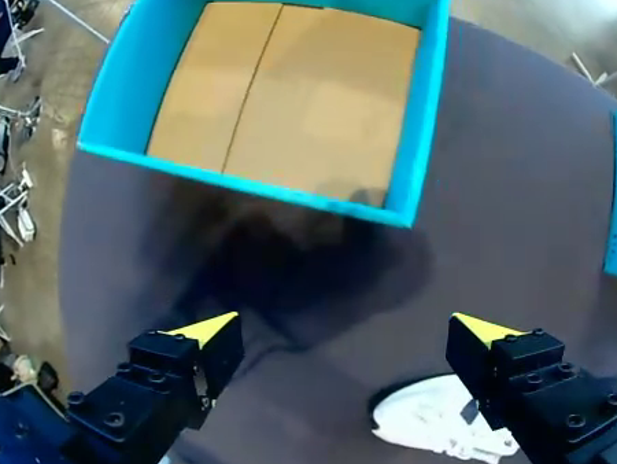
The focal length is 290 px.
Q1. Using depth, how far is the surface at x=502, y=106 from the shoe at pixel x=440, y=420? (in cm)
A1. Estimated: 43.8 centimetres.

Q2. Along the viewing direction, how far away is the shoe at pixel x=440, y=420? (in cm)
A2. 28.9 centimetres.

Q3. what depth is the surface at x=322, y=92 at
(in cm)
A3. I'd estimate 34.2 centimetres.

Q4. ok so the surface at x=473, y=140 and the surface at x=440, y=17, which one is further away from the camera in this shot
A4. The surface at x=473, y=140 is deeper.

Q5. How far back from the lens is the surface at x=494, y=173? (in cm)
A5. Somewhere near 32.0 centimetres.

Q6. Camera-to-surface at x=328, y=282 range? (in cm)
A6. About 36.0 centimetres from the camera.

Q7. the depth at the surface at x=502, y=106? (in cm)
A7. Estimated at 31.1 centimetres.

